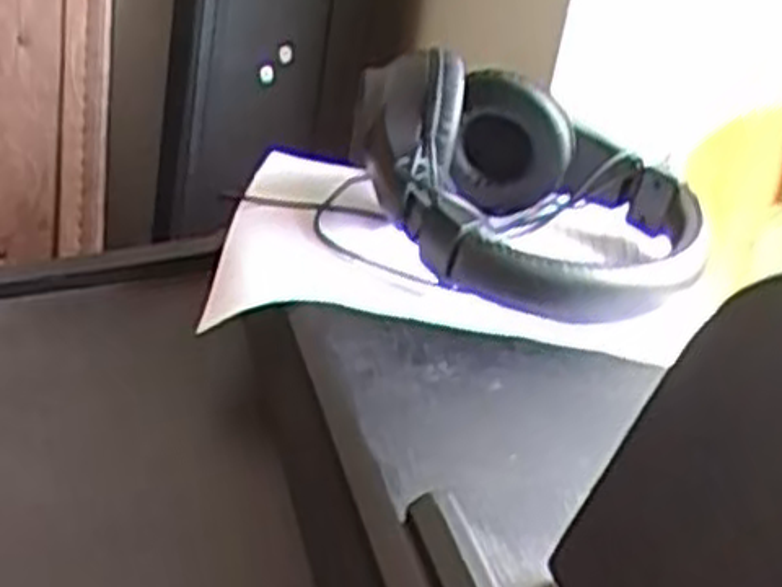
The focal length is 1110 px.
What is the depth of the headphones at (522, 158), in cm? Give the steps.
Opposite edges: (362, 74), (690, 286)
Physical size ≈ 20.3 cm
Size in the image = √((690 - 362)² + (286 - 74)²) = 391 px
Distance = focal length × physical size / size in the image = 1110 × 20.3 / 391 = 57.6 cm
